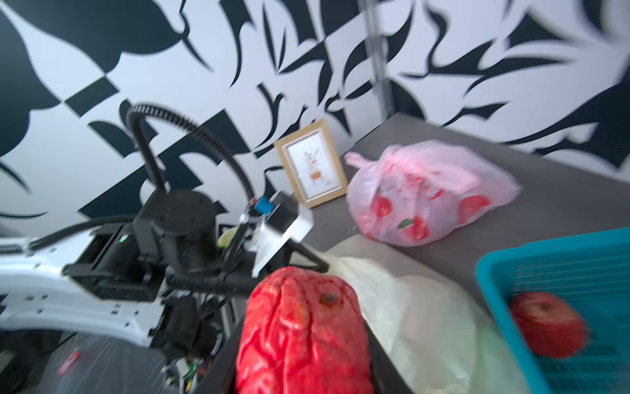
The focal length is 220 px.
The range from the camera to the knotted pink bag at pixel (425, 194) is 14.7 in.
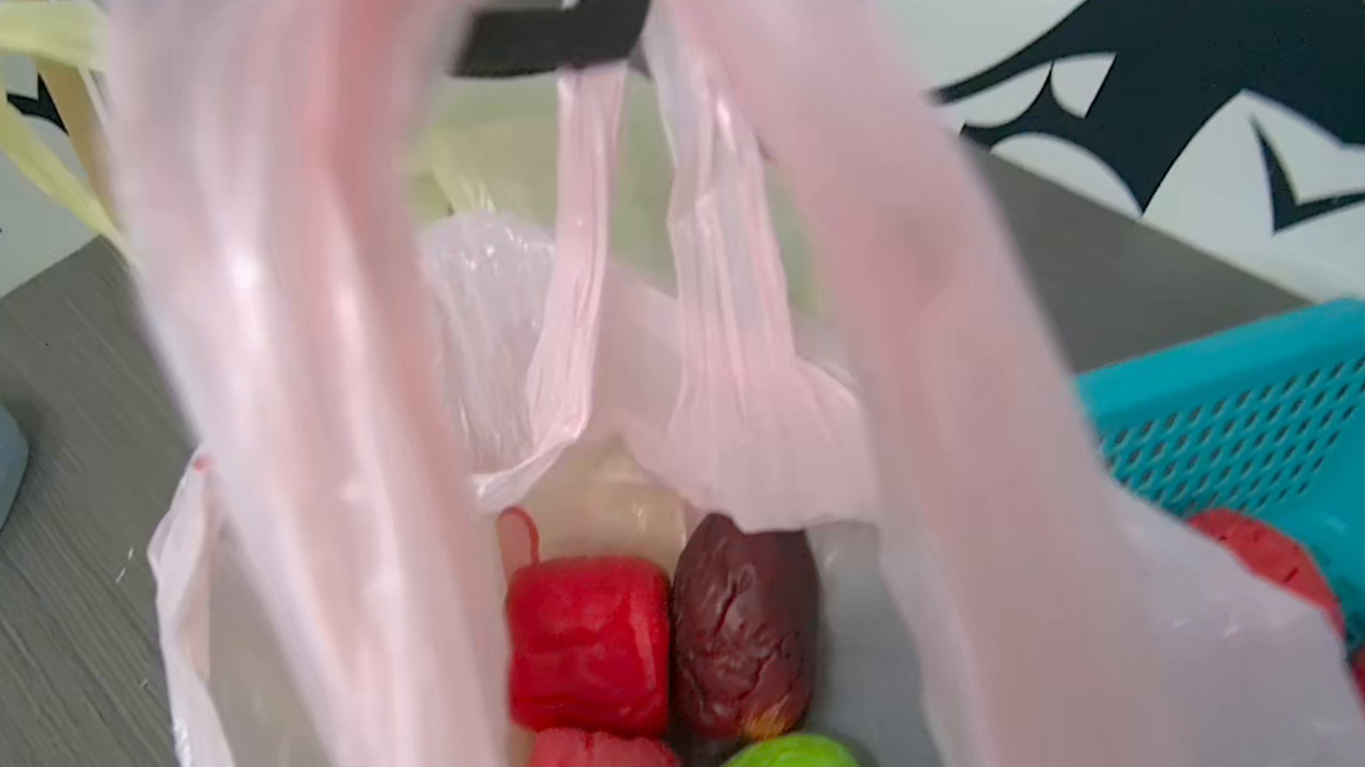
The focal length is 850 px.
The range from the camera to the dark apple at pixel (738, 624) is 10.8 in.
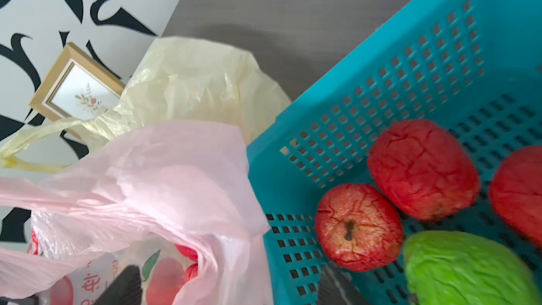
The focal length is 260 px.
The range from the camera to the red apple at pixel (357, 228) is 7.8 in.
